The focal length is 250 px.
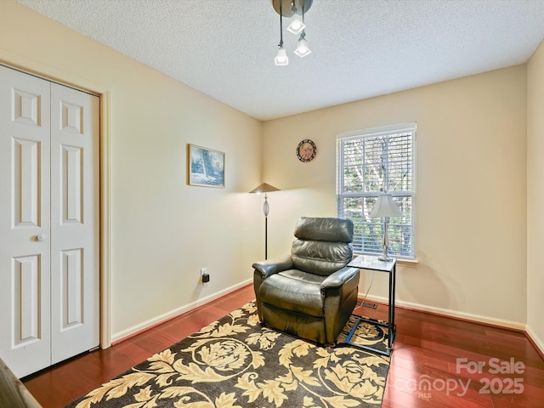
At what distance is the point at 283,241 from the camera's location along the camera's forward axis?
377 centimetres

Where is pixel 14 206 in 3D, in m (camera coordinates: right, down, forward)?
(-1.73, 0.01, 1.71)

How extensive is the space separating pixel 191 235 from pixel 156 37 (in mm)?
1888

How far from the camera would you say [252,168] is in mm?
3846

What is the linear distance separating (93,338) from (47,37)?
7.57 ft

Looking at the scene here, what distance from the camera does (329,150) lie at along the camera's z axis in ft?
11.1

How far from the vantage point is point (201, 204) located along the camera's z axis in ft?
9.88

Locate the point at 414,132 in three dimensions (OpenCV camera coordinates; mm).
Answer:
(1605, -810, 2861)

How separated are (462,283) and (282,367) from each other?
6.79ft

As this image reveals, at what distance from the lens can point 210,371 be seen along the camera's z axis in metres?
1.80

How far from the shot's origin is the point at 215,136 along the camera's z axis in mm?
3189

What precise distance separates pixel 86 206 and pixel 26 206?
1.15 feet

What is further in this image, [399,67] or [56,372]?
[399,67]

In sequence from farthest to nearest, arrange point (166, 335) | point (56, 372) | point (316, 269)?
point (316, 269) > point (166, 335) > point (56, 372)

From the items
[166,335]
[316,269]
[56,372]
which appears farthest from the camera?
[316,269]

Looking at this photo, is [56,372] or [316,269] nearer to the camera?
[56,372]

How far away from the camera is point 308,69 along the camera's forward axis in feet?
8.05

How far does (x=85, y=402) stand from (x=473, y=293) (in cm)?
334

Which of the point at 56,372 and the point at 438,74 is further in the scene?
the point at 438,74

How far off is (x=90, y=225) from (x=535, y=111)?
387 centimetres

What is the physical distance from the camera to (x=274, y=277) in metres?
2.48

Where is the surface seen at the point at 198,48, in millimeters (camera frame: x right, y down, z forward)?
(-622, -1313, 2148)

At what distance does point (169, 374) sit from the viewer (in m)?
1.77
